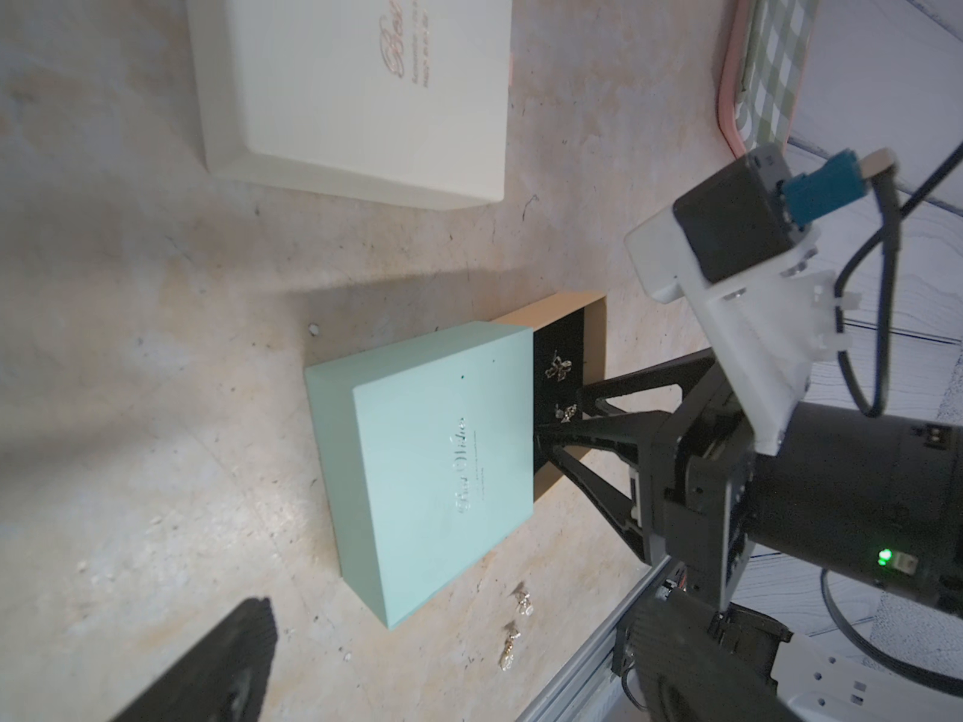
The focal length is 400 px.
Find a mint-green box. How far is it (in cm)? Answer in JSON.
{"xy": [422, 407], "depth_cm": 14.2}
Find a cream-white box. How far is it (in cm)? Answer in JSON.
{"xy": [354, 96], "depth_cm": 10.7}
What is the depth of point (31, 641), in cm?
10.9
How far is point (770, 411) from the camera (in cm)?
13.5
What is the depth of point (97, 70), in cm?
9.8
